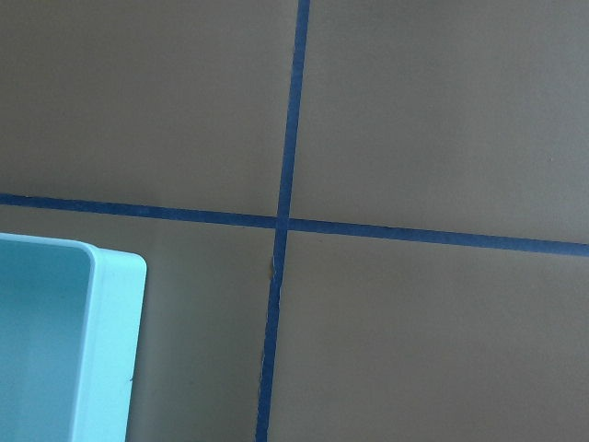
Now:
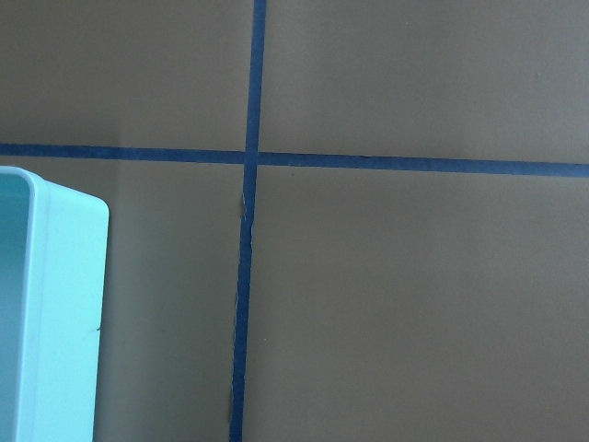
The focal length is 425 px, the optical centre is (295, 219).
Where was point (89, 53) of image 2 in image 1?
[135, 118]
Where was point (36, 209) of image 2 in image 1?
[95, 280]
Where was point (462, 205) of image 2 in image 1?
[477, 277]
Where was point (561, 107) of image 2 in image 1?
[571, 190]
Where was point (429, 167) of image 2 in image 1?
[447, 240]
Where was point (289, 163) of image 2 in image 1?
[317, 230]
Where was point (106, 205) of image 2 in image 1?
[144, 262]
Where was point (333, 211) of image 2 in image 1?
[357, 277]
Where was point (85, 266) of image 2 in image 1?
[125, 323]
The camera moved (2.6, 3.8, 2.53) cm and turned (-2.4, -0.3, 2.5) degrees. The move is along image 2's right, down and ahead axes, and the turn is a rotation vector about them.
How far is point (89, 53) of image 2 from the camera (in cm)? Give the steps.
Match in image 1: (135, 118)
Lens distortion: small
Corrected for the turn = (135, 118) rotated by (2.4, 0.3, -2.5) degrees = (131, 106)
Shift in y = 106 − 53 = 53 px
Pixels from centre = 106 − 219 = -113 px
Depth = (focal length × move down − pixels from centre × move ahead) ÷ shift = (425 × 3.8 − (-113) × 2.53) ÷ 53 = (1615 − (-285.89)) ÷ 53 = 1900.89 ÷ 53 = 35.9 cm
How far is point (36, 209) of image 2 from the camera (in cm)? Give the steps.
Match in image 1: (95, 280)
Lens distortion: small
Corrected for the turn = (95, 280) rotated by (2.4, 0.3, -2.5) degrees = (101, 270)
Shift in x = 101 − 36 = 65 px
Pixels from centre = 101 − 295 = -194 px
Depth = (focal length × move right − pixels from centre × move ahead) ÷ shift = (425 × 2.6 − (-194) × 2.53) ÷ 65 = (1105 − (-490.82)) ÷ 65 = 1595.82 ÷ 65 = 24.6 cm
